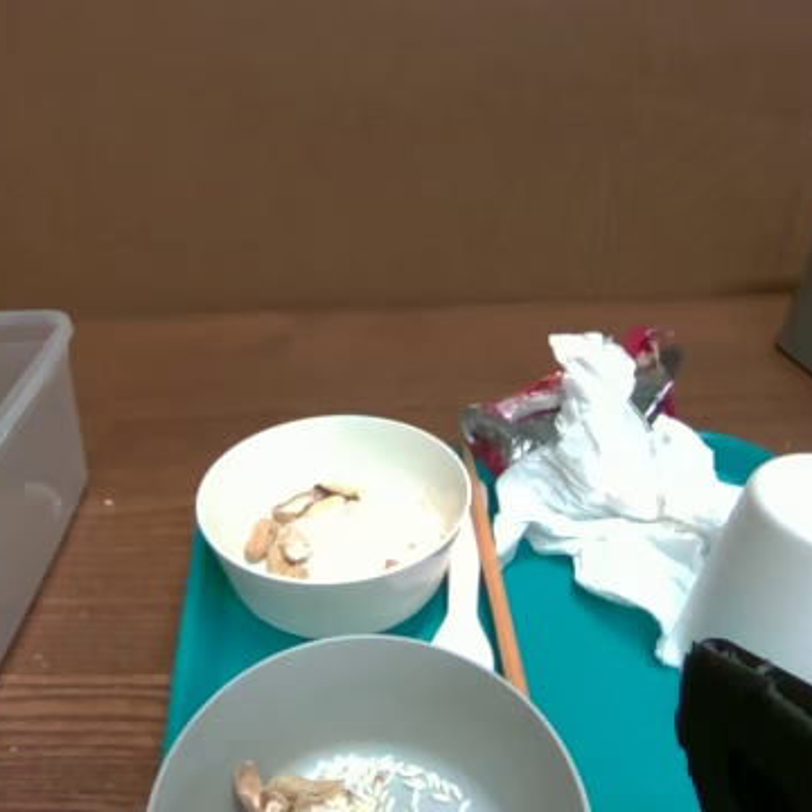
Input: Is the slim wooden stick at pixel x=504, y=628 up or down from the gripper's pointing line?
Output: down
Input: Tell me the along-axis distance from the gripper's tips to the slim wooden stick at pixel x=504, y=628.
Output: about 0.158 m
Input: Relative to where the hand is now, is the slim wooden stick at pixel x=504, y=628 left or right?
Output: right
